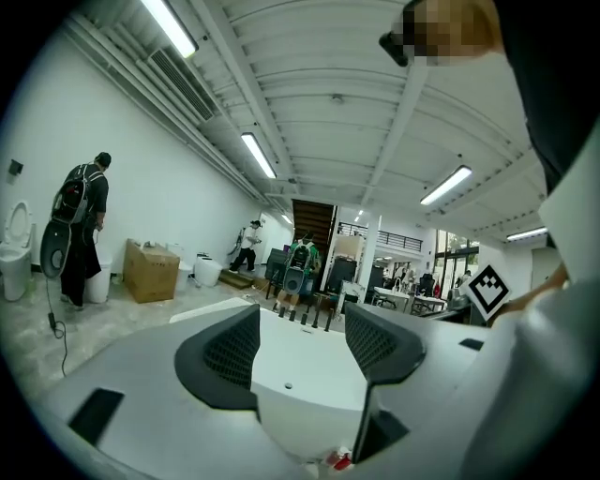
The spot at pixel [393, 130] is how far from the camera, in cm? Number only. 129
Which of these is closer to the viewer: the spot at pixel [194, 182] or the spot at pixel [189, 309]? spot at pixel [189, 309]
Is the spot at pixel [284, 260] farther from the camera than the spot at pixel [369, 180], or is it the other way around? spot at pixel [284, 260]
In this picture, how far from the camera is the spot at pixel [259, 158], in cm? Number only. 221
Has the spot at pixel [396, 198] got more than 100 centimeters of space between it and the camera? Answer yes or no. Yes.
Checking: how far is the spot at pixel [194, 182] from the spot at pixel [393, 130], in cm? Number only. 344
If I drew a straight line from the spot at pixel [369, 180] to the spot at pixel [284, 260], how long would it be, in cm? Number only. 275
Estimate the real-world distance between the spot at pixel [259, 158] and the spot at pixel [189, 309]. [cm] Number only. 262
